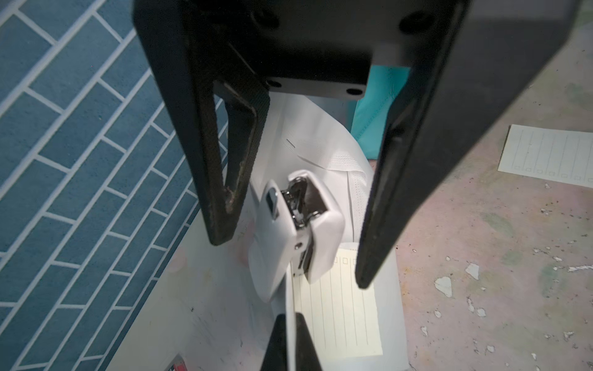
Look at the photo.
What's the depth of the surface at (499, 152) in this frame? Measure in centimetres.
28.2 centimetres
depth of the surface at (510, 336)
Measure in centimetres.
21.3 centimetres
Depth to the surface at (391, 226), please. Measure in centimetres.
6.7 centimetres
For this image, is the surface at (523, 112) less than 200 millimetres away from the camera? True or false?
false
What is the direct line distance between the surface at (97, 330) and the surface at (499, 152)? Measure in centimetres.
72.0 centimetres
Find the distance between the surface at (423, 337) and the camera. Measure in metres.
0.238 metres
